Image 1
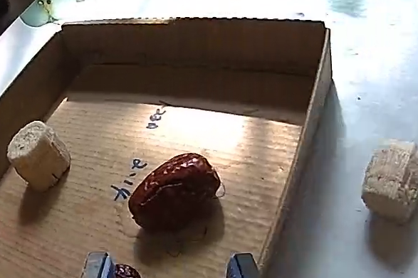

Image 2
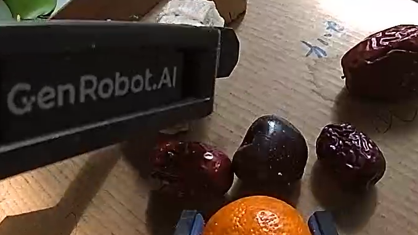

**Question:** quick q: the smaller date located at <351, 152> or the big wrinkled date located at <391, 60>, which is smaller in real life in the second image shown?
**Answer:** The smaller date.

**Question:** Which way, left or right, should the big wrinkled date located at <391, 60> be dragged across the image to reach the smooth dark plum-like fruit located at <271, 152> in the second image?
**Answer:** Left.

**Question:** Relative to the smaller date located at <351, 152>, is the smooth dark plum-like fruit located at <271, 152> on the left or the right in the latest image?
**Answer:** Left.

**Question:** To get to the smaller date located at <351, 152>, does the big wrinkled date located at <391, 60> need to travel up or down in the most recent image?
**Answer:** Down.

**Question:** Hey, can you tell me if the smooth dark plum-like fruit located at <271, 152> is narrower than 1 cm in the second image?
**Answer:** Nope.

